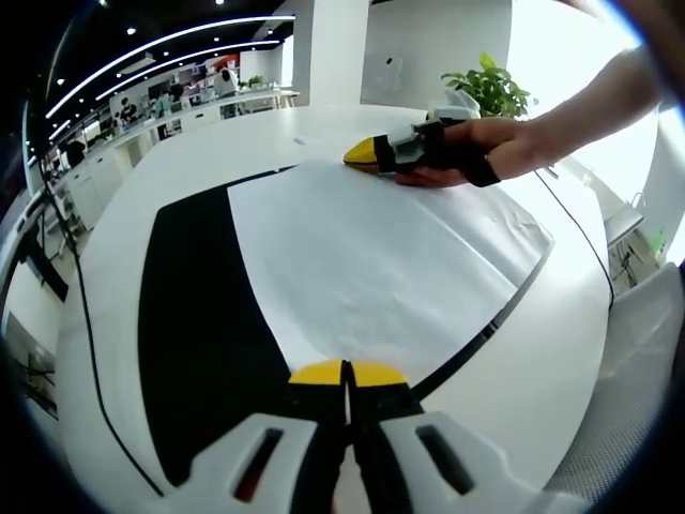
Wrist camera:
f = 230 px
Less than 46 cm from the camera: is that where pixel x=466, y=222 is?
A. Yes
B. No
A
